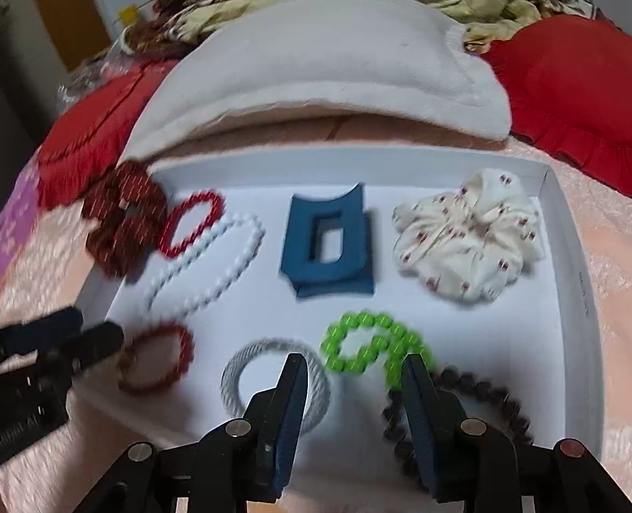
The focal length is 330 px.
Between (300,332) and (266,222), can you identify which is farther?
(266,222)

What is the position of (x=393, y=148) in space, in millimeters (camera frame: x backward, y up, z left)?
(-223, 77, -53)

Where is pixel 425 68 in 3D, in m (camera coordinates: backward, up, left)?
(-0.224, 0.151, -0.082)

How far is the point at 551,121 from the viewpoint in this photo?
0.24 m

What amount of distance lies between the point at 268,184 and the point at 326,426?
0.20 meters

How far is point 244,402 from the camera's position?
170 millimetres

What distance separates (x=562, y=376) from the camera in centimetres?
13.4

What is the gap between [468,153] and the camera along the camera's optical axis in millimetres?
206

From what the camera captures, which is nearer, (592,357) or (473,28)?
(592,357)

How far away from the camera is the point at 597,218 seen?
18.0 cm

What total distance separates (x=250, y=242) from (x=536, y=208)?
0.21 metres

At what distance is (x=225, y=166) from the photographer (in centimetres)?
27.5

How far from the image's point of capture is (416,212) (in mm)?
189

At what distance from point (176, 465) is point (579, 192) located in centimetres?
29.6

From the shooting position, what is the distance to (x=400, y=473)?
130mm

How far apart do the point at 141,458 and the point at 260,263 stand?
16.9 centimetres

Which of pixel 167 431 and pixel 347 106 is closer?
pixel 167 431
